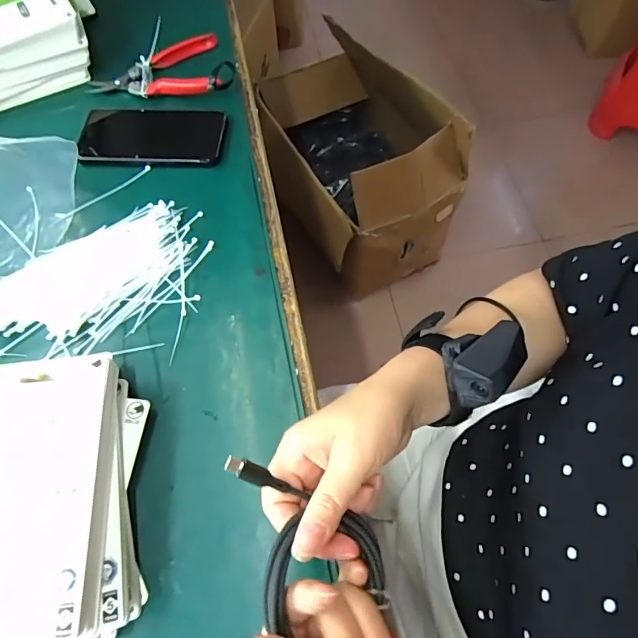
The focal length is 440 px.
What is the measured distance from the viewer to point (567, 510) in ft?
0.832

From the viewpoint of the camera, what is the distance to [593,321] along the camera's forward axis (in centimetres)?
30.5

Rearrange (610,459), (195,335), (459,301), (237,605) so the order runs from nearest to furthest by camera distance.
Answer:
1. (610,459)
2. (237,605)
3. (195,335)
4. (459,301)

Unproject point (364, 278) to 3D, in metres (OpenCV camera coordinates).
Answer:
(0.125, -0.109, 1.201)

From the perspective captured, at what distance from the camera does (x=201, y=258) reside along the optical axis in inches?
16.50

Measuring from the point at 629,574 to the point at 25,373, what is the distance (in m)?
0.398

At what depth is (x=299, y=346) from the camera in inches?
14.96

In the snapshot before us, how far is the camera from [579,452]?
257 millimetres

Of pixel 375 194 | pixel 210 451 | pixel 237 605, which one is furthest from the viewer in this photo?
pixel 375 194

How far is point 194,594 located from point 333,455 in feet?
0.497

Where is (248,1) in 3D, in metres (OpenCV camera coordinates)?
(-0.214, -0.957, 1.327)

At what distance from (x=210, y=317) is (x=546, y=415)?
0.274m

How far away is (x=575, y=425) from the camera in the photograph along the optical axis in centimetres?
26.5

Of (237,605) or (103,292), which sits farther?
(103,292)

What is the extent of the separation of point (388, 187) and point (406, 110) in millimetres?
318

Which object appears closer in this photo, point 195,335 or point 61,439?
point 61,439

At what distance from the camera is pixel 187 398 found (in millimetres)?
363

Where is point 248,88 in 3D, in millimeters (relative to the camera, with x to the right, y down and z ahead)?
(-83, -273, 521)

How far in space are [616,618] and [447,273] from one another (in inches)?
42.84

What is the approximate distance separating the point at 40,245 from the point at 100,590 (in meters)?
0.325

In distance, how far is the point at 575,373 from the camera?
0.956ft

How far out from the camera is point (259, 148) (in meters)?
0.478

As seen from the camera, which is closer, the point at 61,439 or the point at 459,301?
the point at 61,439
